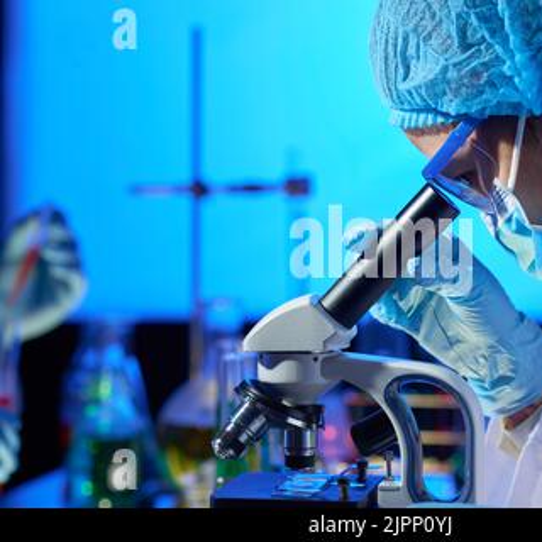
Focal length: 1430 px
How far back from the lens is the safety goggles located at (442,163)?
36.2 in
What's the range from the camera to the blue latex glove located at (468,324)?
40.0 in
